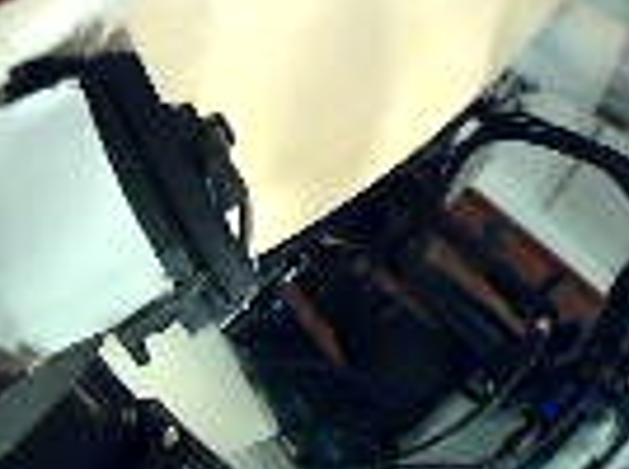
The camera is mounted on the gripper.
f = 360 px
### farther from camera: pixel (363, 119) or pixel (340, 68)?
Farther: pixel (363, 119)

### depth check: pixel (363, 128) vs pixel (368, 161), which is farther
That would be pixel (368, 161).

### If I'm looking through this camera, how far away is pixel (410, 133) (cm)?
Depth: 18.9 centimeters.

### What is the depth value of pixel (359, 11) (cm)?
About 9.4 centimeters.

### Say the depth of pixel (373, 53). (in cm)
11.4 centimeters, roughly.

### Estimate the distance that separates pixel (373, 53) and pixel (363, 128). (in cm)
Approximately 3.8 centimeters.

### How far do you reckon pixel (368, 161) is from pixel (359, 11) (cm)?
~8.7 centimeters

